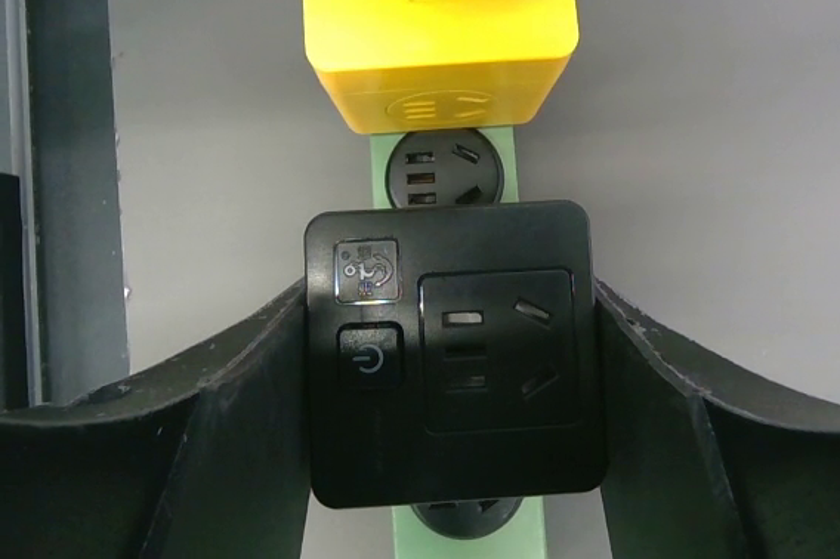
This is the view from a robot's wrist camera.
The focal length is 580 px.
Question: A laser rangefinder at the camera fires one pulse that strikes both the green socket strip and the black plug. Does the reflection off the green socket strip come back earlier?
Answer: no

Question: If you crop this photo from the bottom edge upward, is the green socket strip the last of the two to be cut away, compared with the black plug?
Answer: yes

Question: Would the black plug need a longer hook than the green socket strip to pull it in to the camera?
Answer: no

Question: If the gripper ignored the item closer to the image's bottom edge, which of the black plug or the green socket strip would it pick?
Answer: the green socket strip

